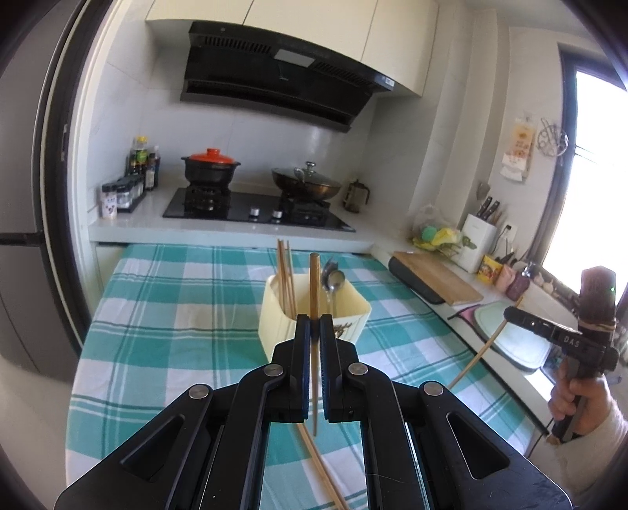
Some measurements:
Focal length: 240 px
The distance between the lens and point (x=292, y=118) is one hundred twelve centimetres.
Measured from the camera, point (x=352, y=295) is forty-four centimetres away.
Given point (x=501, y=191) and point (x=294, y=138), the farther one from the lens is point (x=294, y=138).
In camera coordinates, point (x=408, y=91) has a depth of ninety-one centimetres.
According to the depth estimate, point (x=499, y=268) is eighty-six centimetres from the camera.
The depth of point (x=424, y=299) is seventy centimetres.
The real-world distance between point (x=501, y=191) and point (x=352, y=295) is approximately one hundred four centimetres.
